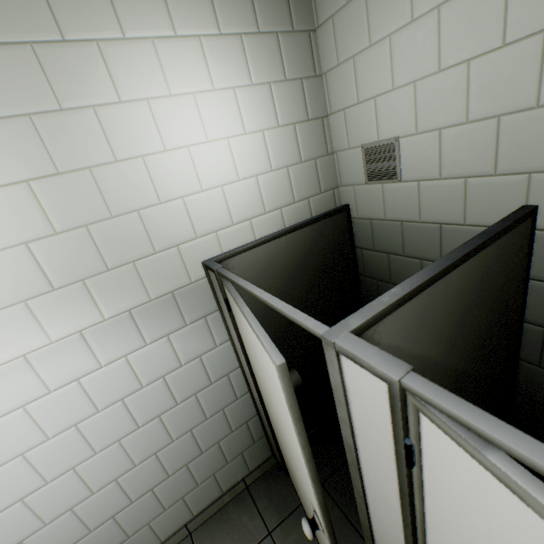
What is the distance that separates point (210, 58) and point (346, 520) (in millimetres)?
3087

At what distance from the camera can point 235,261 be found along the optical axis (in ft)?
5.59

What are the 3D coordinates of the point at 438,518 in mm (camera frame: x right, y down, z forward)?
(379, 562, 621)

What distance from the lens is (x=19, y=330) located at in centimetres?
131

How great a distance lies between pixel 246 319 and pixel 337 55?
1.75 m

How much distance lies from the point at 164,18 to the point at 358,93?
1.13m

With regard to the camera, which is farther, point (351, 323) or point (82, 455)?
point (82, 455)

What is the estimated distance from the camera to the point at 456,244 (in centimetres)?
154

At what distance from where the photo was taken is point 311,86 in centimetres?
183

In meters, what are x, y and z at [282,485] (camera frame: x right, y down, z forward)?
(0.09, 1.75, 2.23)

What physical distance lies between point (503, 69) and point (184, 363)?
86.2 inches

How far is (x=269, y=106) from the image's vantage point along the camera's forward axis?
1.71 meters

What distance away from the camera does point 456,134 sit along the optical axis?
52.6 inches

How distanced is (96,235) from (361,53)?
5.85 ft

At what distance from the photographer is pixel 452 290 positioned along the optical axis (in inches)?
37.8

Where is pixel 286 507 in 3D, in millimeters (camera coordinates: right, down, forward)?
(108, 1811, 2088)

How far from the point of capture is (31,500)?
58.9 inches

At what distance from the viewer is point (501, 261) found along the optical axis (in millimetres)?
1115

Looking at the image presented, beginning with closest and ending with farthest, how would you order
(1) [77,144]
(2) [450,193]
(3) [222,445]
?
(1) [77,144] < (2) [450,193] < (3) [222,445]

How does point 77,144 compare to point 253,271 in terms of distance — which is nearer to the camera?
point 77,144

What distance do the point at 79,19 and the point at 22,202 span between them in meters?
0.84

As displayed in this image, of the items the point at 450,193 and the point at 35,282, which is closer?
the point at 35,282

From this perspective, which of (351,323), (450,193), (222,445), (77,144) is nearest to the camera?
(351,323)
